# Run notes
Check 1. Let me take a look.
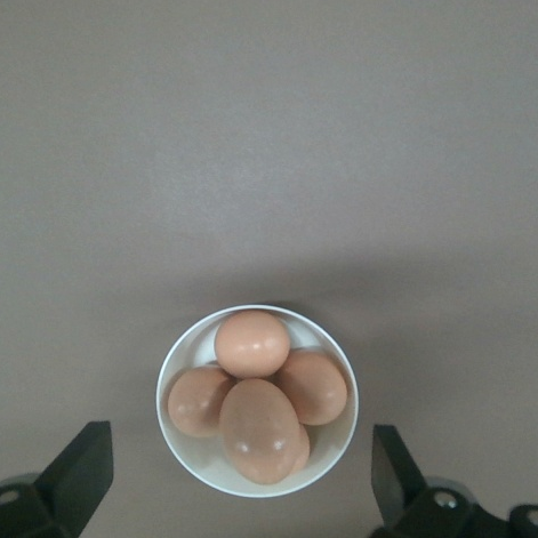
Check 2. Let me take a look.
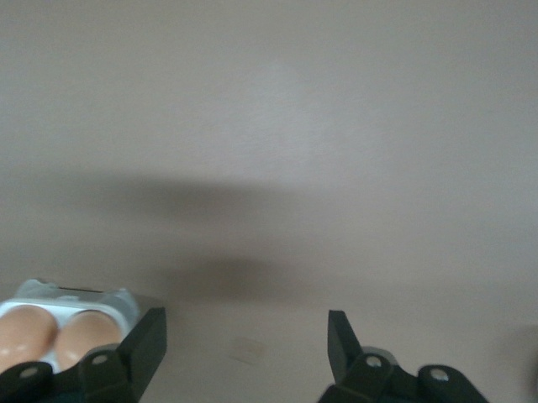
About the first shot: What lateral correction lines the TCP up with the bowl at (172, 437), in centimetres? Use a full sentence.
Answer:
The sideways correction needed to align the end effector with the bowl at (172, 437) is 5.0 centimeters to the left.
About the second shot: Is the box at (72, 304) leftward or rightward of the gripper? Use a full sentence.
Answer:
Relative to my fingers, the box at (72, 304) is on my left.
